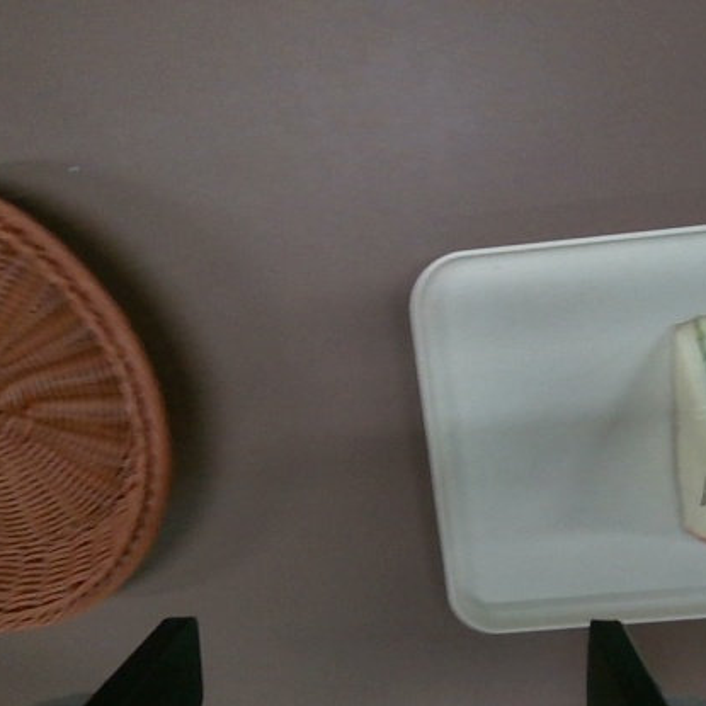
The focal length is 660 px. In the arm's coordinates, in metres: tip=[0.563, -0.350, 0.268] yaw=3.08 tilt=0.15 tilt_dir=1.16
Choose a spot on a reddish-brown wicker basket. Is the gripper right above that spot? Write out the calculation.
Reddish-brown wicker basket: at (2, 443)
Where the gripper would land: (447, 375)
Error right in the picture ≈ -0.292 m
Error up in the picture ≈ -0.042 m
Picture right, in the arm's axes = (cos(yaw), sin(yaw)) = (cos(3.08), sin(3.08)) = (-0.998, 0.062)
Picture up, in the arm's axes = (-sin(yaw), cos(yaw)) = (-0.062, -0.998)
Move = error right × picture right + error up × picture up = -0.292 × (-0.998, 0.062) + (-0.042) × (-0.062, -0.998) = (0.294, 0.024) m
Goal = tip + move = (0.563, -0.350) + (0.294, 0.024) = (0.857, -0.326) m
Length of the move = √(0.294² + 0.024²) = 0.295 m
Lined up (within 0.02 m)? 0.295 ≥ 0.02, so no
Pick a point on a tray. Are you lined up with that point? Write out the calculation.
Tray: at (546, 443)
Where the gripper would land: (447, 375)
Error right in the picture ≈ 0.063 m
Error up in the picture ≈ -0.045 m
Picture right, in the arm's axes = (cos(yaw), sin(yaw)) = (cos(3.08), sin(3.08)) = (-0.998, 0.062)
Picture up, in the arm's axes = (-sin(yaw), cos(yaw)) = (-0.062, -0.998)
Move = error right × picture right + error up × picture up = 0.063 × (-0.998, 0.062) + (-0.045) × (-0.062, -0.998) = (-0.060, 0.049) m
Goal = tip + move = (0.563, -0.350) + (-0.060, 0.049) = (0.503, -0.301) m
Length of the move = √((-0.060)² + 0.049²) = 0.077 m
Lined up (within 0.02 m)? 0.077 ≥ 0.02, so no
